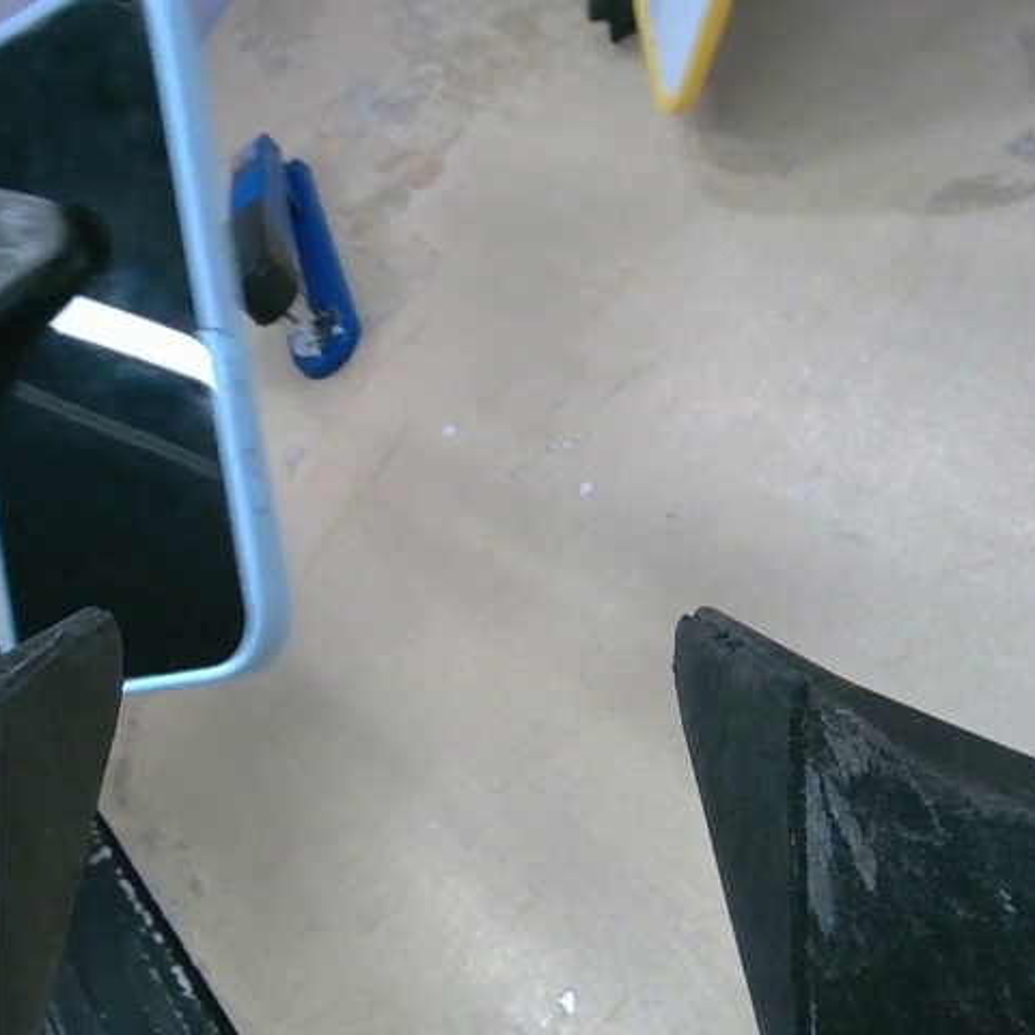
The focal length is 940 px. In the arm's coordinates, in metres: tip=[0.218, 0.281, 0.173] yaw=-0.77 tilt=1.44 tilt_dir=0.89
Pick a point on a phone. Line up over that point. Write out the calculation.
Phone: pixel (102, 475)
Spot straight below the gripper: (732, 816)
Gap right in the picture ≈ -0.067 m
Gap up in the picture ≈ 0.048 m
Picture right, in the arm's axes = (cos(yaw), sin(yaw)) = (cos(-0.77), sin(-0.77)) = (0.718, -0.696)
Picture up, in the arm's axes = (-sin(yaw), cos(yaw)) = (0.696, 0.718)
Move = gap right × picture right + gap up × picture up = -0.067 × (0.718, -0.696) + 0.048 × (0.696, 0.718) = (-0.015, 0.081) m
Target = tip + move = (0.218, 0.281) + (-0.015, 0.081) = (0.203, 0.362) m
Distance to move = √((-0.015)² + 0.081²) = 0.082 m
Lined up before moving (within 0.02 m)? 0.082 ≥ 0.02, so no
